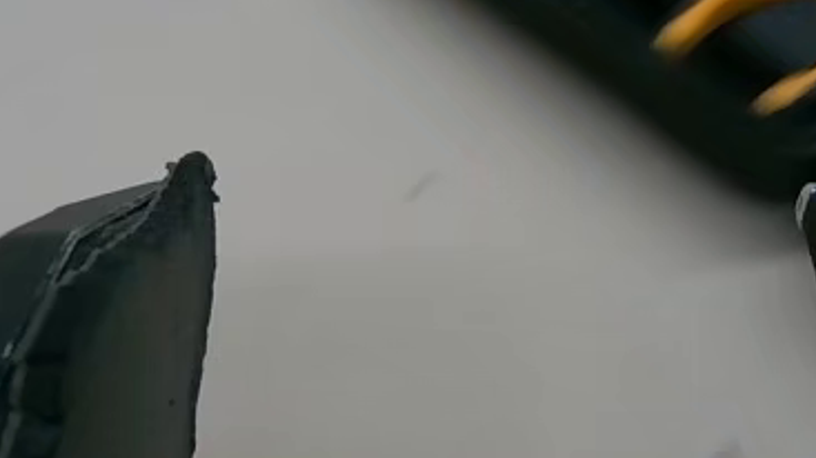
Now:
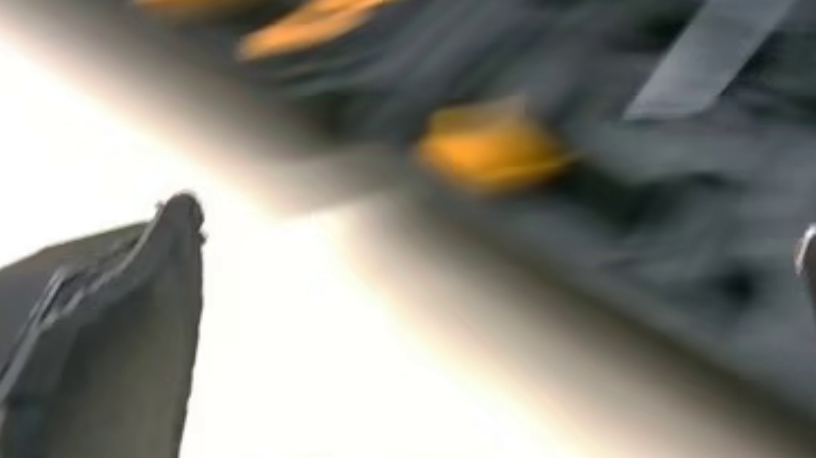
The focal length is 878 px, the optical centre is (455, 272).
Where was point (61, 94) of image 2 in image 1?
[531, 114]
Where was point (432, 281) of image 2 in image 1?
out of view
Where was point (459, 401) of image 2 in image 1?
out of view
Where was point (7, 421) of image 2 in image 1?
on the gripper
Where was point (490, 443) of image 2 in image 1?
out of view
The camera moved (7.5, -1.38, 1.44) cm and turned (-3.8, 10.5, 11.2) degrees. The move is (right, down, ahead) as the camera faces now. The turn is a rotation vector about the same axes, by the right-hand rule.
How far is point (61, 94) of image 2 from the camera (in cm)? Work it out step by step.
Match in image 1: (531, 114)
Lens distortion: small
Corrected for the turn = (531, 114) rotated by (3.8, -10.5, -11.2) degrees = (332, 56)
Shift in x = 332 - 61 = 271 px
Pixels from centre = 332 - 455 = -123 px
Depth = (focal length · move right - pixels from centre · move ahead) / shift = (878 · 7.5 - (-123) · 1.44) / 271 = (6585 - (-177.12)) / 271 = 6762.12 / 271 = 25.0 cm
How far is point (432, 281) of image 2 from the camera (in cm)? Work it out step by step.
Match in image 1: out of view, so can't triangulate
Depth by eye ≈ 20.8 cm
